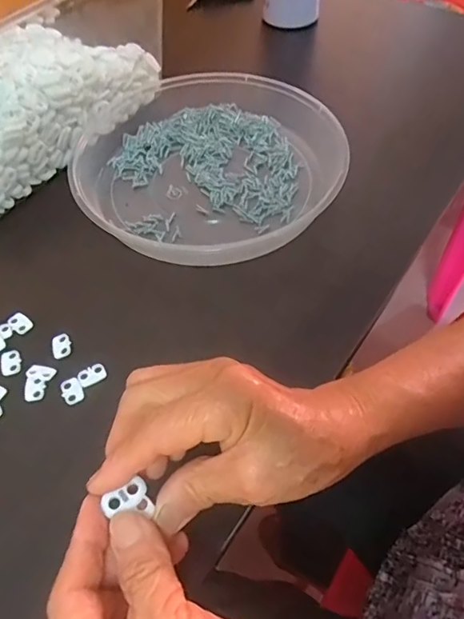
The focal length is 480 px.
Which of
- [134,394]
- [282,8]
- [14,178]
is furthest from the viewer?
[282,8]

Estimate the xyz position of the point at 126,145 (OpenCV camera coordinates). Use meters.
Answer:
(-0.104, -0.163, 0.476)

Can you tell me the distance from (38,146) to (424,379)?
36.8 centimetres

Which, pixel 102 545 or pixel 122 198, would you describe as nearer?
pixel 102 545

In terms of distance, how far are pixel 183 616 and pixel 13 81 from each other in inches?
16.66

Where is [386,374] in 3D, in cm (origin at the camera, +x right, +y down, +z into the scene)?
(8.4, 3.6, 26.4)

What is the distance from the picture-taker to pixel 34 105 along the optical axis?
1.328 ft

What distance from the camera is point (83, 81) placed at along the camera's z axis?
1.413 feet

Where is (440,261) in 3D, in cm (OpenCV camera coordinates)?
(50.0, -11.4, 115.5)

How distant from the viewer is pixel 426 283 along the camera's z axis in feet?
3.918

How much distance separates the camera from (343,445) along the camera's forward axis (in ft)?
0.749

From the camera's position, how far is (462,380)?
0.269 m

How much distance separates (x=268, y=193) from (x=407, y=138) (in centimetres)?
49.2

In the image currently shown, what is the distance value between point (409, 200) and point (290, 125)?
0.493 m

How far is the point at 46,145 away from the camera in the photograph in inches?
17.03

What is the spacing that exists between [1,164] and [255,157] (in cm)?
22.4

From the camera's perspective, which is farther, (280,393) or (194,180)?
(194,180)

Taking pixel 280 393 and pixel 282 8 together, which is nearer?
pixel 280 393

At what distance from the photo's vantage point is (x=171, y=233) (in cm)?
40.8

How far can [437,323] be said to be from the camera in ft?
4.029

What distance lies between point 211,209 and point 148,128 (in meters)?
0.133

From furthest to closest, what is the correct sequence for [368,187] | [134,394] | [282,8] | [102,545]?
[368,187] → [282,8] → [134,394] → [102,545]

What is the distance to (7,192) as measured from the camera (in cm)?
42.1
